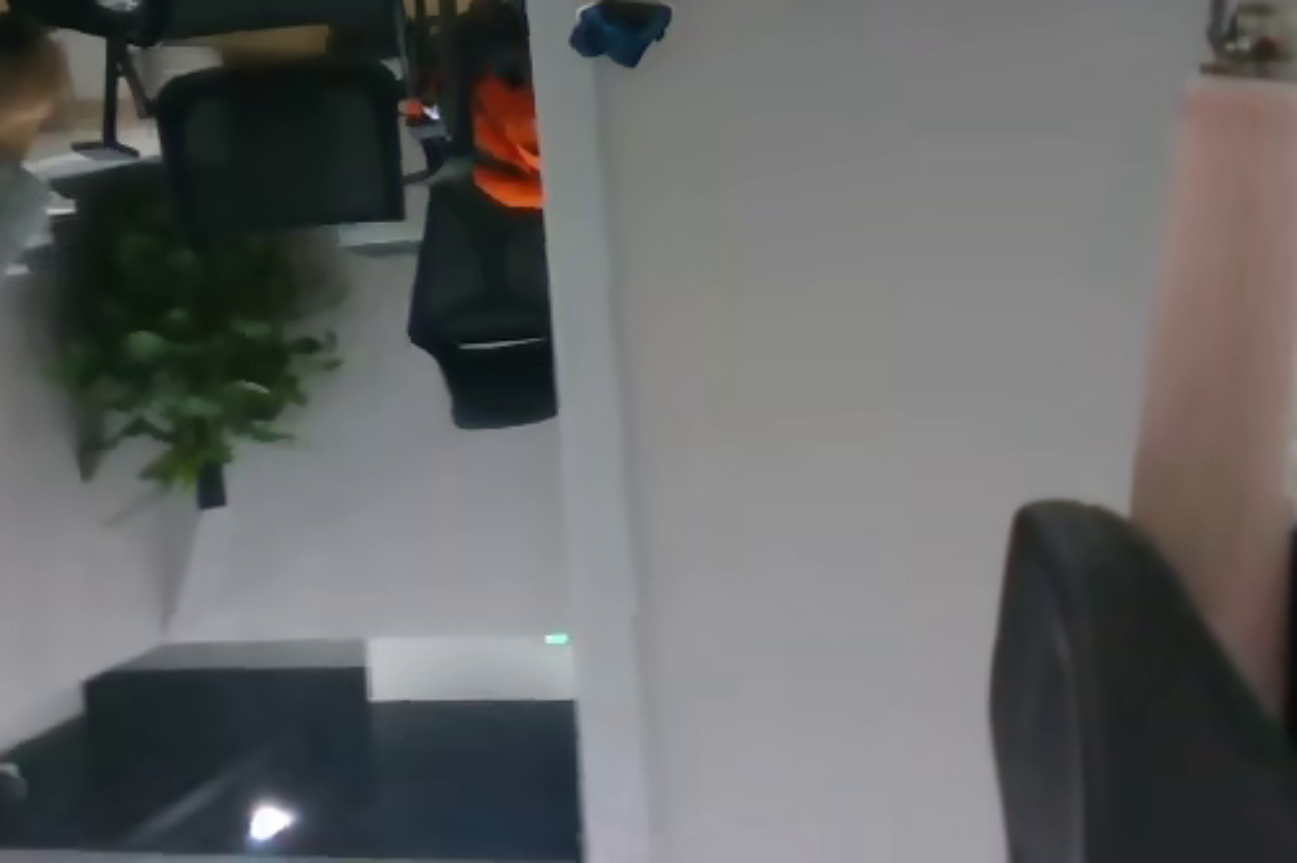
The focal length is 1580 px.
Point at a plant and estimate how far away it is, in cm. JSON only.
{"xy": [182, 352], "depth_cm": 411.6}
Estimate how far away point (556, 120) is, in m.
1.440
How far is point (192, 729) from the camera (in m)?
4.123
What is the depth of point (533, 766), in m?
3.982
